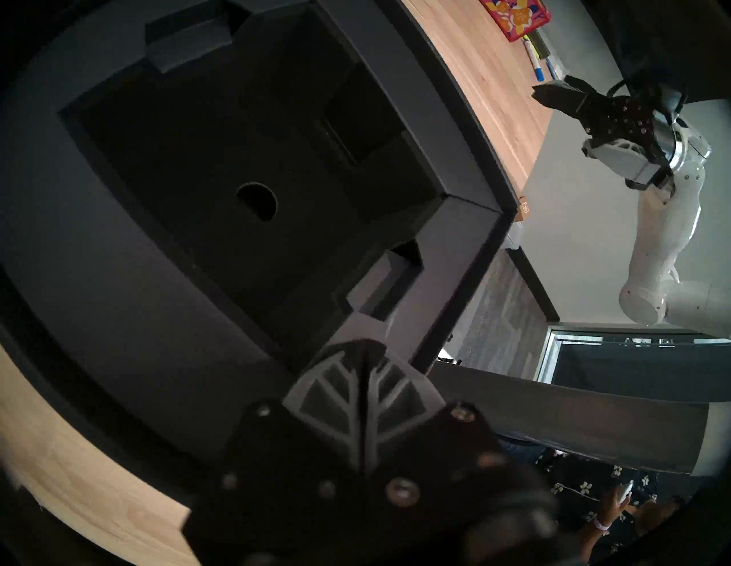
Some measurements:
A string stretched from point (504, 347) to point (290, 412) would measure 198.4 cm.
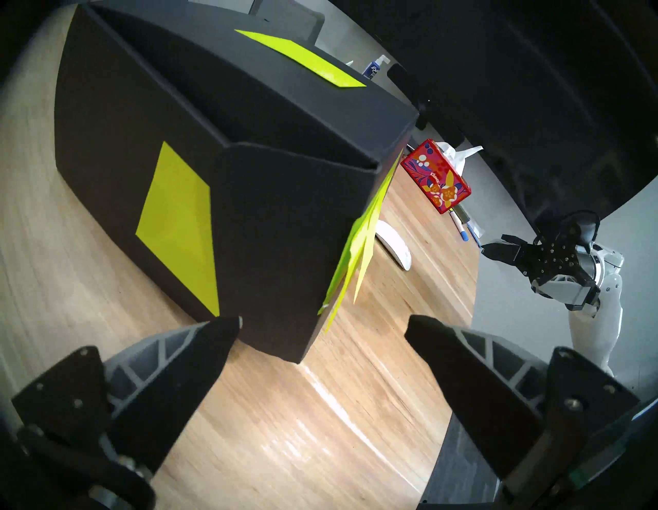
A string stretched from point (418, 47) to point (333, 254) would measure 126.5 cm.
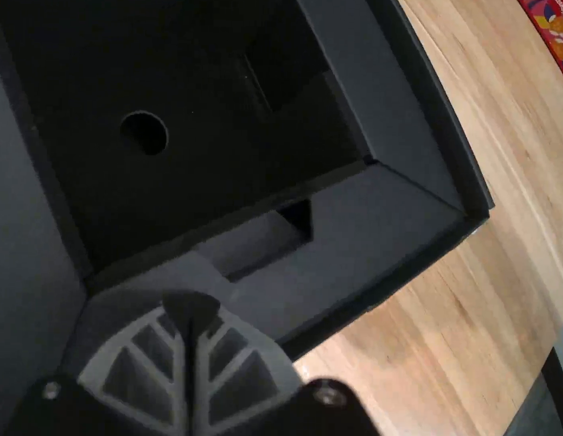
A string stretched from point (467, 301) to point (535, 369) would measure 15.8 cm.
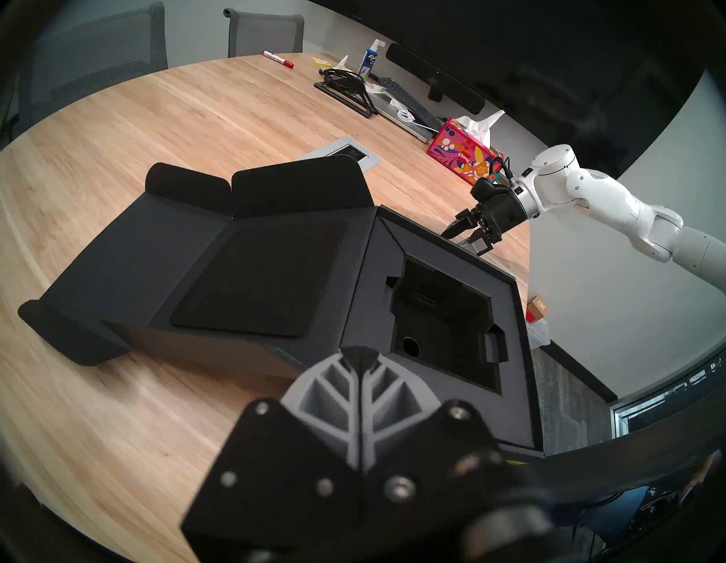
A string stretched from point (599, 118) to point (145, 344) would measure 140.8 cm.
